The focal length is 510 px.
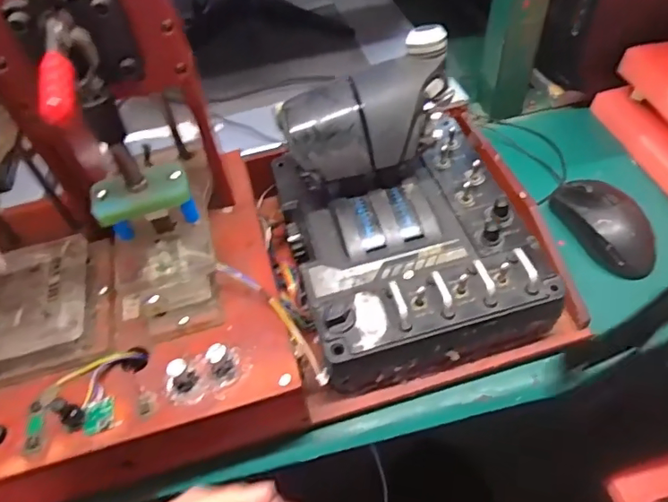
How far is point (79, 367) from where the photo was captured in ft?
1.16

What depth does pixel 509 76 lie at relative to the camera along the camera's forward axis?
0.55m

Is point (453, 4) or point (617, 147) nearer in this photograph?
point (617, 147)

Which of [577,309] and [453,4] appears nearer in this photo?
[577,309]

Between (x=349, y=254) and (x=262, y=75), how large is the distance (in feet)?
1.14

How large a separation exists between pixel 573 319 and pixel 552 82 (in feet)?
1.01

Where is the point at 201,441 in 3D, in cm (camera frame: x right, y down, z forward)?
(-9.3, 13.4, 36.1)

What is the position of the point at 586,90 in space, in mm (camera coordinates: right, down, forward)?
(284, -180, 576)

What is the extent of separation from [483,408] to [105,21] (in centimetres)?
36.6

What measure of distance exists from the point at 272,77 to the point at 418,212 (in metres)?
0.33

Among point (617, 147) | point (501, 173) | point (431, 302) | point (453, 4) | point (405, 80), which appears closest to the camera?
point (431, 302)

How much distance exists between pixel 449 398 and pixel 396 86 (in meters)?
0.25

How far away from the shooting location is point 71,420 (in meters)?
0.32

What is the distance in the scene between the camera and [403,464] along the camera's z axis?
703mm

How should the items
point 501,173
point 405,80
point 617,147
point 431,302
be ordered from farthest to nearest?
point 617,147, point 501,173, point 405,80, point 431,302

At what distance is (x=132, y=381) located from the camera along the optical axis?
1.135ft

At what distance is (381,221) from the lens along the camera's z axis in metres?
0.42

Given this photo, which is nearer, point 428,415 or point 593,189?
point 428,415

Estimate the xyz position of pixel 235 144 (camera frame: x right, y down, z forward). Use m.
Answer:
(-0.112, -0.120, 0.582)

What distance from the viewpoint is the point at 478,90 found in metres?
0.60

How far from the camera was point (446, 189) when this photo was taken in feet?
1.45

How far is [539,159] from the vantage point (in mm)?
546
